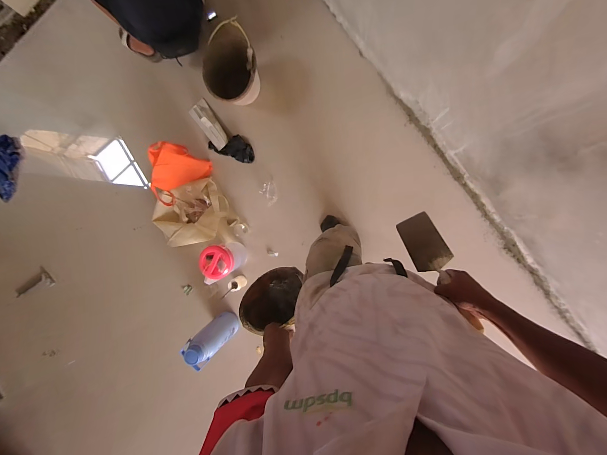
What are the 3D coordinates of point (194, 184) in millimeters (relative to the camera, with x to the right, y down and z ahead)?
(-585, -230, 1405)

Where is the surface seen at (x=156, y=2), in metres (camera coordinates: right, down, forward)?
(-0.635, -0.973, 1.131)

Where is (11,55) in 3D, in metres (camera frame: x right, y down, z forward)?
(-1.873, -1.103, 1.680)

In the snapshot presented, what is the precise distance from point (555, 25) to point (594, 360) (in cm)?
61.9

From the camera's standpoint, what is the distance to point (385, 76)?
1227 millimetres

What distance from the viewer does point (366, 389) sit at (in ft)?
0.826

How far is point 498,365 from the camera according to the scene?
26.9cm

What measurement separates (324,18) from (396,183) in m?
0.908

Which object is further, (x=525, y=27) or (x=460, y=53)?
(x=460, y=53)

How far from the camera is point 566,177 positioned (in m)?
0.723

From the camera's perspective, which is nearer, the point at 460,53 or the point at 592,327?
the point at 460,53

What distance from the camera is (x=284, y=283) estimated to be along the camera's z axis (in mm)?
1010

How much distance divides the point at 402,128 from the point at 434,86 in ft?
1.059

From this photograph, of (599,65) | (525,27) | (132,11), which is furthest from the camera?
(132,11)

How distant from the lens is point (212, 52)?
3.943ft

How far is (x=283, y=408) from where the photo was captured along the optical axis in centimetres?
26.2

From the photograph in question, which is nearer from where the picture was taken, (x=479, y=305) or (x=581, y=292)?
(x=479, y=305)

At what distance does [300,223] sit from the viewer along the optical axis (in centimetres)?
141.0

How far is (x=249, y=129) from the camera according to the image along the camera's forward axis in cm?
141.1

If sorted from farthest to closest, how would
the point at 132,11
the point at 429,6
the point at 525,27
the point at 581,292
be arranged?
the point at 132,11 → the point at 581,292 → the point at 429,6 → the point at 525,27

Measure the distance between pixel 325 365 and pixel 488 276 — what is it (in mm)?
1332

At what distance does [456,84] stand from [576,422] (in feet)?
3.092

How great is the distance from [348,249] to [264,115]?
1004 mm
